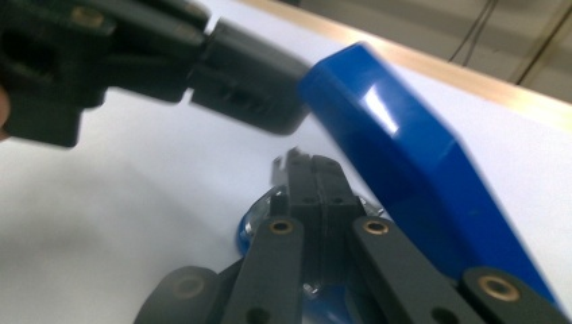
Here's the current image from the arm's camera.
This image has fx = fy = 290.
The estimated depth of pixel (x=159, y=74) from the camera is 7.5 centimetres.
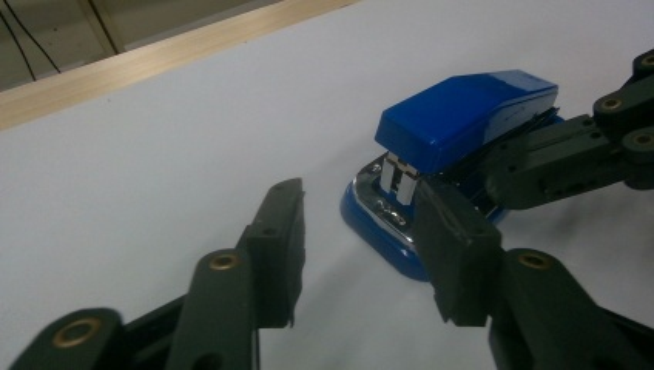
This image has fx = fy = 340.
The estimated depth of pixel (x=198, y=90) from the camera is 22.5 centimetres.
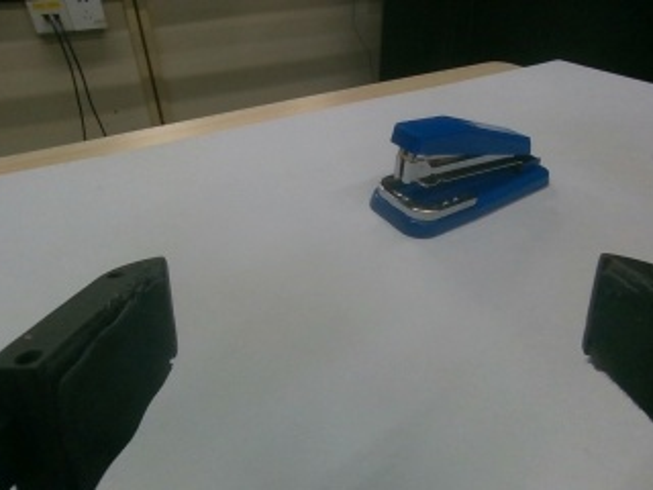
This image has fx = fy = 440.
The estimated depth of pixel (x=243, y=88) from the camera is 155.4 centimetres.
